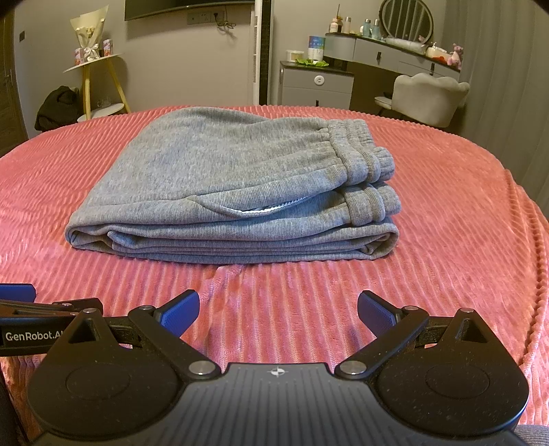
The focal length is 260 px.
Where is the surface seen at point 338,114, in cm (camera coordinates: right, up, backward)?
(13.9, 28.3, -54.7)

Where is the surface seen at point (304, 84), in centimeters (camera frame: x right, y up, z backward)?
(14.0, 81.4, -121.8)

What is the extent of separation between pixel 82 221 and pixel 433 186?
45.2cm

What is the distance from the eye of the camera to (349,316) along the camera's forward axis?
18.7 cm

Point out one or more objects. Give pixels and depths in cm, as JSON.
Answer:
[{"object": "grey fleece pants", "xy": [233, 185], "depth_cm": 20.7}, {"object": "elastic waistband", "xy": [360, 154], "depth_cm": 21.4}]

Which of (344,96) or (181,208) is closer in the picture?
(181,208)

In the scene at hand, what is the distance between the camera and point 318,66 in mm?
1236

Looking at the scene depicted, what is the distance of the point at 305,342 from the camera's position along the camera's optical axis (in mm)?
172

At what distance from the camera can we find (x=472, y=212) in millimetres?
299

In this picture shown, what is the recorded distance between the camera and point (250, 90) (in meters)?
1.623

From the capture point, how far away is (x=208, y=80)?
155.9 centimetres

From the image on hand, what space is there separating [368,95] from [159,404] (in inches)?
63.82

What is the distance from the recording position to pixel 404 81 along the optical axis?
40.21 inches

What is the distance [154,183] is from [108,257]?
8.7 centimetres

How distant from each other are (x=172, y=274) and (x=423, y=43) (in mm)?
2018

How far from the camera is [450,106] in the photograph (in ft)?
3.357

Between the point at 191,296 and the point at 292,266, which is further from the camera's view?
the point at 292,266
